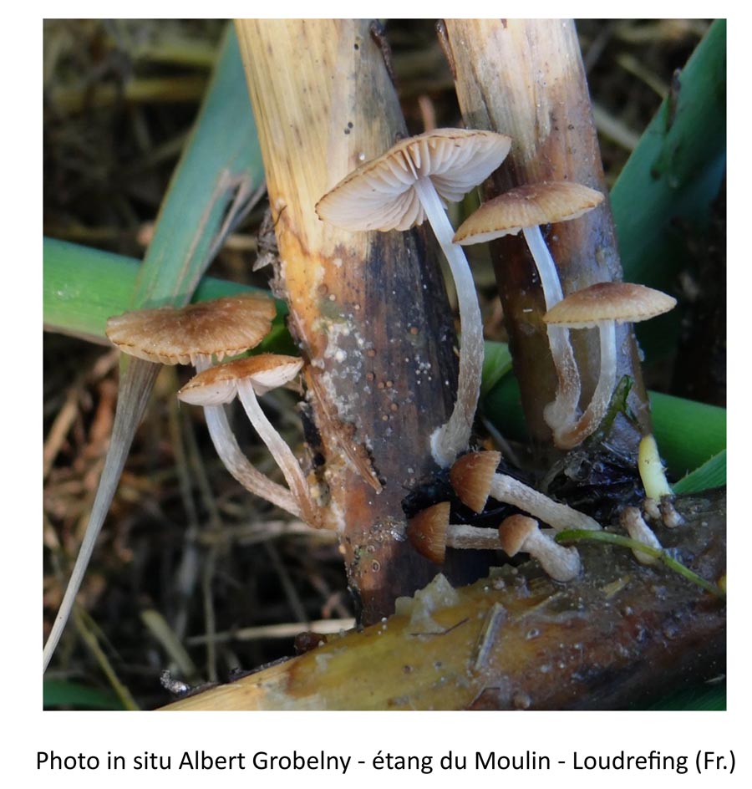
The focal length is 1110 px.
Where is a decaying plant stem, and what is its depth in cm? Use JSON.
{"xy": [350, 292], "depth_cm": 9.9}
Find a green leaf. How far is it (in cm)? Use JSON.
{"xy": [179, 262], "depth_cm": 11.0}
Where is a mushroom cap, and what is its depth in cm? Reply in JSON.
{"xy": [403, 169], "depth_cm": 8.9}
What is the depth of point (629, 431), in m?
0.10
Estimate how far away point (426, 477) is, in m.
0.10
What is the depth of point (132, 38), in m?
0.15
